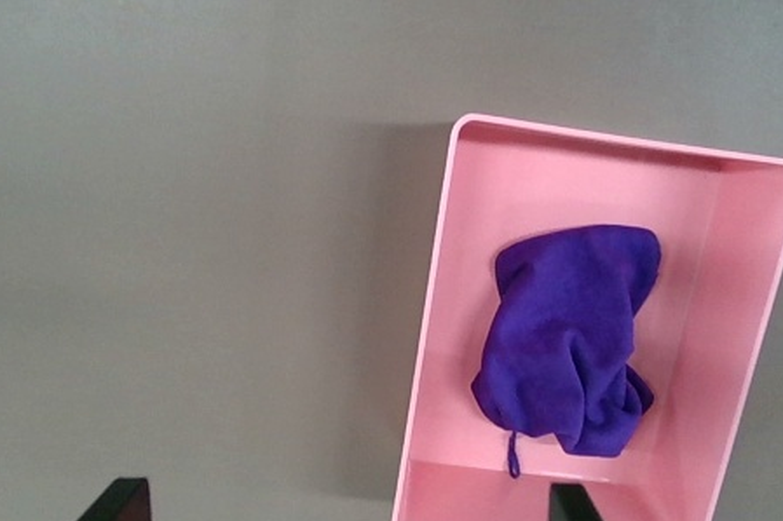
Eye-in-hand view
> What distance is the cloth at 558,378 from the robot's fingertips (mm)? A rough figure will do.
393
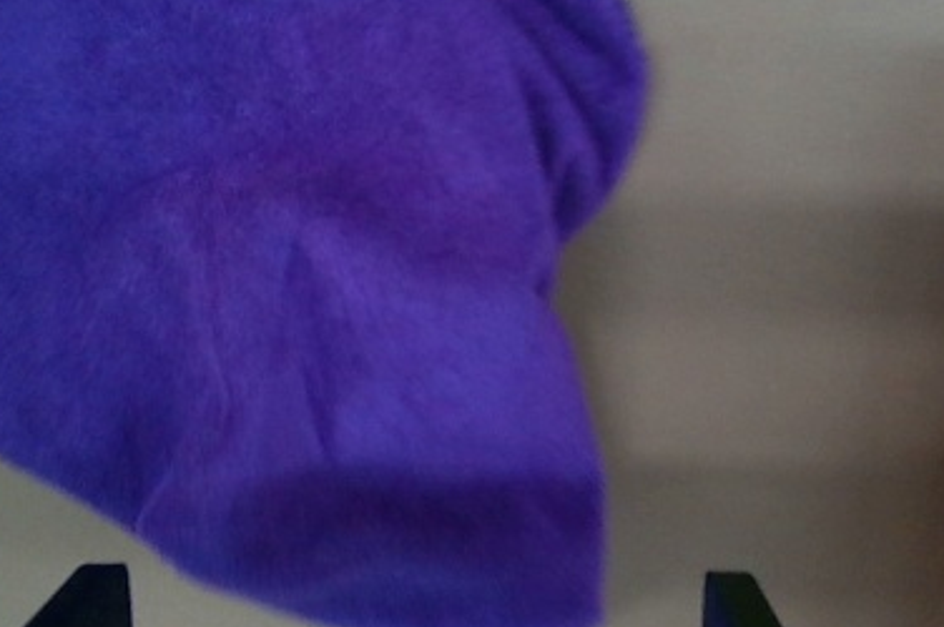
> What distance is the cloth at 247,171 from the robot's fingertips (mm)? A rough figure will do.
109
